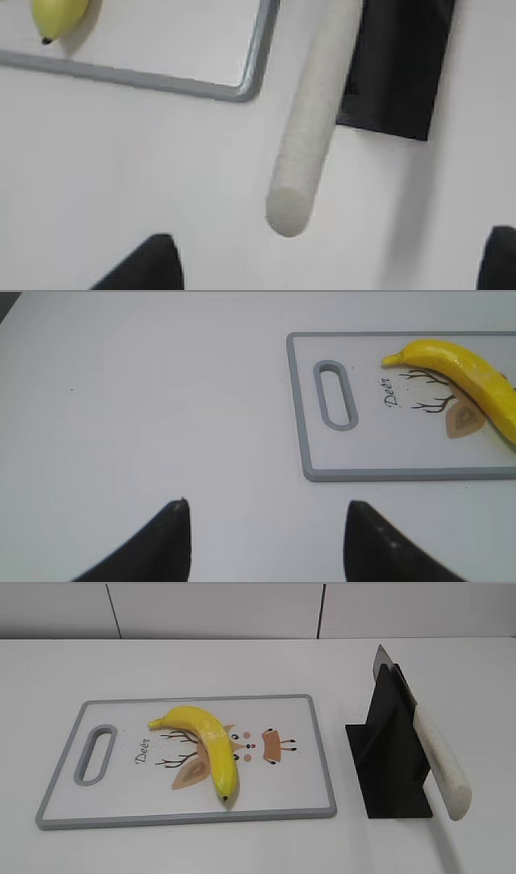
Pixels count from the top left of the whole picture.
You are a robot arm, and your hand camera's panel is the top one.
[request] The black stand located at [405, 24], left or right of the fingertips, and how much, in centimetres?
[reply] Right: 5.1 centimetres
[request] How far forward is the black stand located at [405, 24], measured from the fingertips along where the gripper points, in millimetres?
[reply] 282 millimetres
